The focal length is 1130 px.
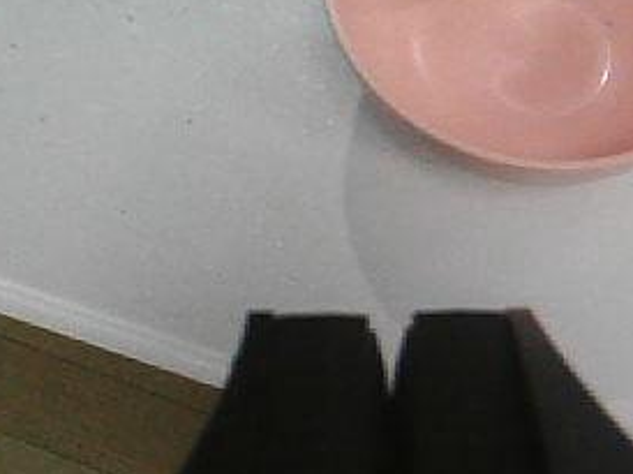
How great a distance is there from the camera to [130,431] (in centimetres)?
113.6

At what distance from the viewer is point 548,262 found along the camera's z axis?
0.359 metres

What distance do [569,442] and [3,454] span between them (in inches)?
43.81

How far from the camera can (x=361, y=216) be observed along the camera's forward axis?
1.206ft

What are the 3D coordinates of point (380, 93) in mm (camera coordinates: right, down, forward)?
(18, -40, 318)

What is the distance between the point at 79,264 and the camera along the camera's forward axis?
36.6 centimetres

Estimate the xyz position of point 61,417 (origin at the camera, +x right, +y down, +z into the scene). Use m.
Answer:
(-0.245, 0.170, 1.146)

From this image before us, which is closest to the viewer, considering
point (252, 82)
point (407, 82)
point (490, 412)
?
point (490, 412)

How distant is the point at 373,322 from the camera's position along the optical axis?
356 mm

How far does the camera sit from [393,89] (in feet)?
1.159

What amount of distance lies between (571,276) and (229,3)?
0.494 ft

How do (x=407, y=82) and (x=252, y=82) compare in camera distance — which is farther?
(x=252, y=82)

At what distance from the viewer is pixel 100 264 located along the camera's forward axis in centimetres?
36.6

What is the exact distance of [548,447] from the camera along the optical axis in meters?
0.088

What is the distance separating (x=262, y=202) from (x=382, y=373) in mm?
268

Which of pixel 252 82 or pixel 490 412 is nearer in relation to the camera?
pixel 490 412

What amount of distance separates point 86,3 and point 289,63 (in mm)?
76

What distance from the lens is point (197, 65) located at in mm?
388

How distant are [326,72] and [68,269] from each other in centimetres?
10.6

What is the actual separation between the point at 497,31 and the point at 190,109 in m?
0.107

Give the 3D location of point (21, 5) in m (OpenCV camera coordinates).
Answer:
(-0.103, -0.081, 0.398)

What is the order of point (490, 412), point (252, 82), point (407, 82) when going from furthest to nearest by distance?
point (252, 82) → point (407, 82) → point (490, 412)
